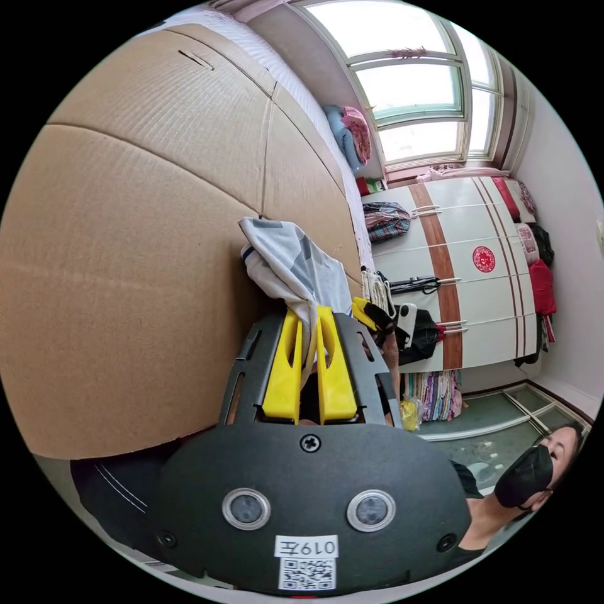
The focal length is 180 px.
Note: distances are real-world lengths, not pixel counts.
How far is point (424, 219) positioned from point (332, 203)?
2.460 meters

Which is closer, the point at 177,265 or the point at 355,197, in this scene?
the point at 177,265

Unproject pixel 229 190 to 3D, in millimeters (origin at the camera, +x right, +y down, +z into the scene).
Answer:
(-113, -172, 218)

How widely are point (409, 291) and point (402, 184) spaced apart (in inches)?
83.41

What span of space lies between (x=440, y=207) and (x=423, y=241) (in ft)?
2.372

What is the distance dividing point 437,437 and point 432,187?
3.868 m

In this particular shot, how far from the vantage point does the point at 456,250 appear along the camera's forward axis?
1.938m

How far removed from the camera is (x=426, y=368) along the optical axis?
204.6cm

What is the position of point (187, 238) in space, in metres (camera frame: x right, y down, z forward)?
(-0.130, -0.074, 0.162)

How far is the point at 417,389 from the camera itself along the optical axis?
6.931ft

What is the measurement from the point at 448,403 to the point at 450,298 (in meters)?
1.619

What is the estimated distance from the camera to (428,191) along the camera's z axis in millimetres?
2155

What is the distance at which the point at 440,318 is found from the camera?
79.71 inches

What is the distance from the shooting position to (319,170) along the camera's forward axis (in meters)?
0.626

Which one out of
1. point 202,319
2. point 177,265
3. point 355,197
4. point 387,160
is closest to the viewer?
point 177,265

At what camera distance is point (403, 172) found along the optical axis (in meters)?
2.494

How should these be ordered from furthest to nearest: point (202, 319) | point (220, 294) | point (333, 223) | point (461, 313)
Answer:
point (461, 313) → point (333, 223) → point (220, 294) → point (202, 319)

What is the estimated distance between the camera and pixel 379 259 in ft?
8.301

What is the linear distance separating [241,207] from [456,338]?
2.783m

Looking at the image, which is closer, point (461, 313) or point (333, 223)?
point (333, 223)

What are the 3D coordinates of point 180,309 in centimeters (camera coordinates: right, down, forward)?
(-12.6, 0.3, 15.3)

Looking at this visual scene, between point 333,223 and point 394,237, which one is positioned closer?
point 333,223

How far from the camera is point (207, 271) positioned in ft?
0.606
